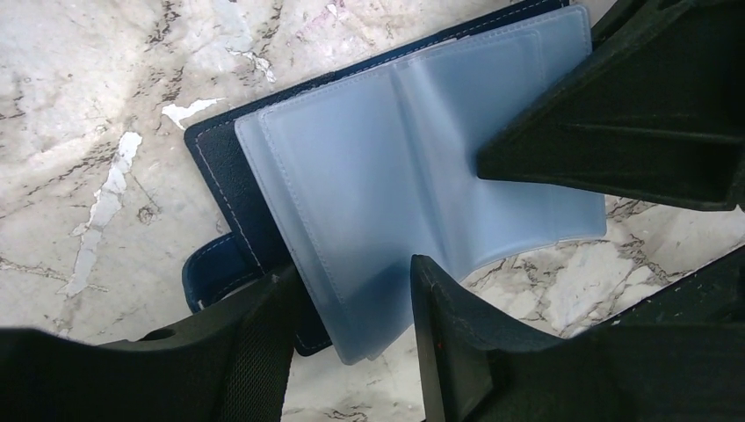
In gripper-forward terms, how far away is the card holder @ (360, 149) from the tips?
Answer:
3 centimetres.
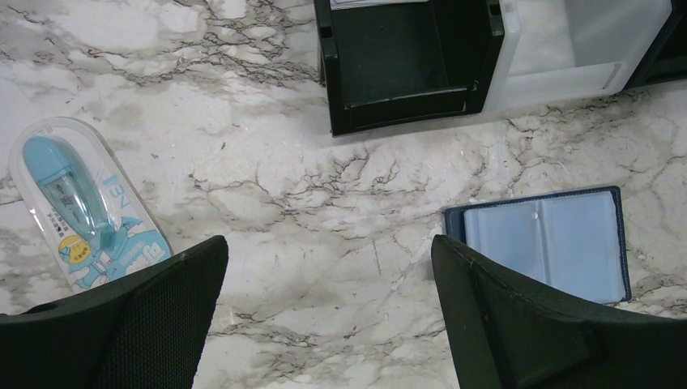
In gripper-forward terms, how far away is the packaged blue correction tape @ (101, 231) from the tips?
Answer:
7 centimetres.
